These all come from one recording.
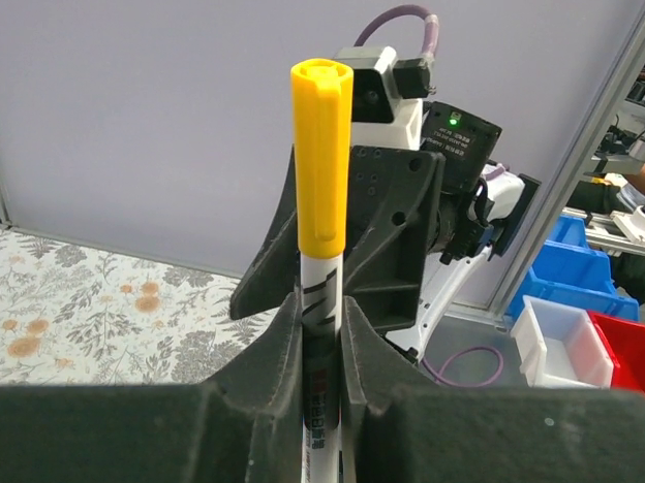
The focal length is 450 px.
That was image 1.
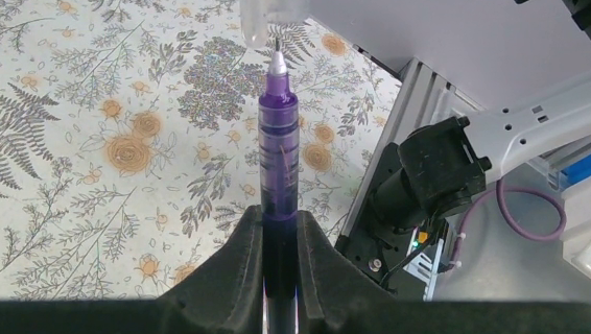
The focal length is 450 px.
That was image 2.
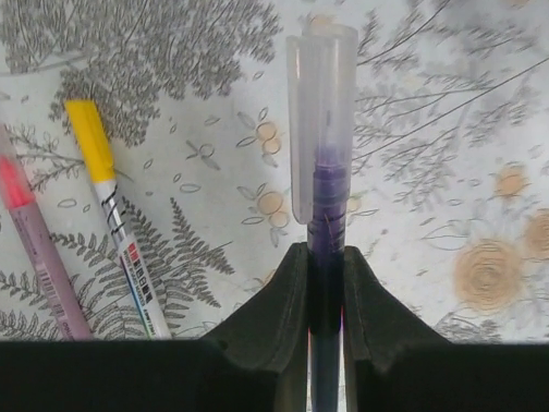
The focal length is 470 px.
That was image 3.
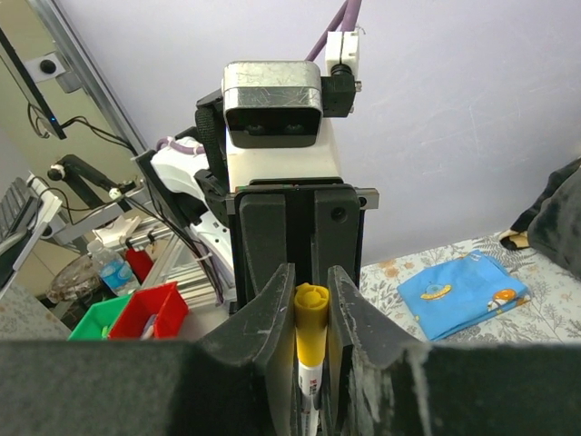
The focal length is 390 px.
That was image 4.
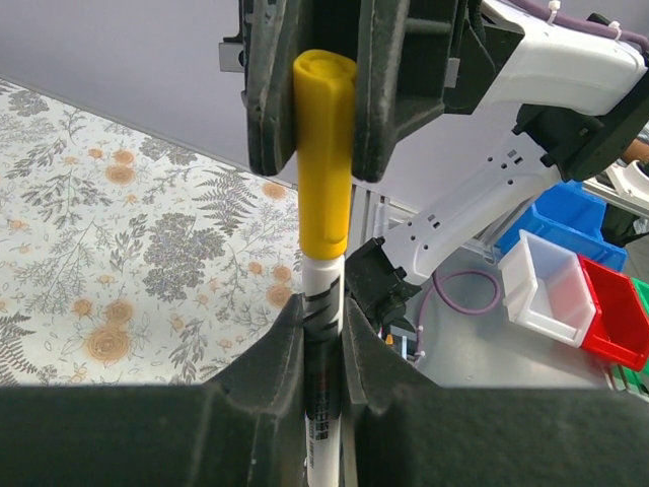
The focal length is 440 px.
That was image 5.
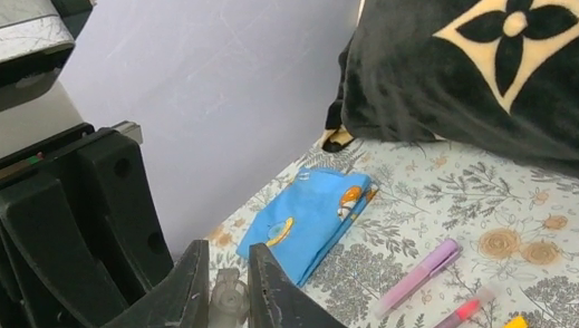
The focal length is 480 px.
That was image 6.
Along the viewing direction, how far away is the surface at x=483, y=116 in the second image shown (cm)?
The surface at x=483, y=116 in the second image shown sits about 43.2 cm away.
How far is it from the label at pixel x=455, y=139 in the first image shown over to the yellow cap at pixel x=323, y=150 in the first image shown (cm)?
Roughly 26.2 cm.
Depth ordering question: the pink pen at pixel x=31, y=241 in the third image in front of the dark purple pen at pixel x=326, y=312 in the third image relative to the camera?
Nope
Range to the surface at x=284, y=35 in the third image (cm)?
Around 23.8 cm.
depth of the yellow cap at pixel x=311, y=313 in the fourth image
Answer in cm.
12.6 cm or so.
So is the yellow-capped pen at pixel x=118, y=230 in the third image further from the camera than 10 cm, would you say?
Yep
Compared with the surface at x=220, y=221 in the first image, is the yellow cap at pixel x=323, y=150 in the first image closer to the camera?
Yep
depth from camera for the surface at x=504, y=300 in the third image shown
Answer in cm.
Approximately 25.2 cm.
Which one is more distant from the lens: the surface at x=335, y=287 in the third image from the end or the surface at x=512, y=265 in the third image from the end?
the surface at x=512, y=265 in the third image from the end
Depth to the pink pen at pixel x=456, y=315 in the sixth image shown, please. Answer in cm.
Maybe 48.2 cm.
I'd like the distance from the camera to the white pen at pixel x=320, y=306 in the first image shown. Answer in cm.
It's about 10.5 cm away.
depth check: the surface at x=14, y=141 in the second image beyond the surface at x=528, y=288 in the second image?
Nope
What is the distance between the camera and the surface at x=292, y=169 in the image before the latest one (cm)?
Approximately 81.6 cm.
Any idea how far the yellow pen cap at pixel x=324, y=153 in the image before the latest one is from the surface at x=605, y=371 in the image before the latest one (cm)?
Close to 85.2 cm.
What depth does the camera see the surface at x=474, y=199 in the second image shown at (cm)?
Depth: 63.9 cm.
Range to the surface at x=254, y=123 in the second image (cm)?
Estimated at 53.6 cm.
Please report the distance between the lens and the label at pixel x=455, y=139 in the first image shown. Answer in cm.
About 32.1 cm from the camera.
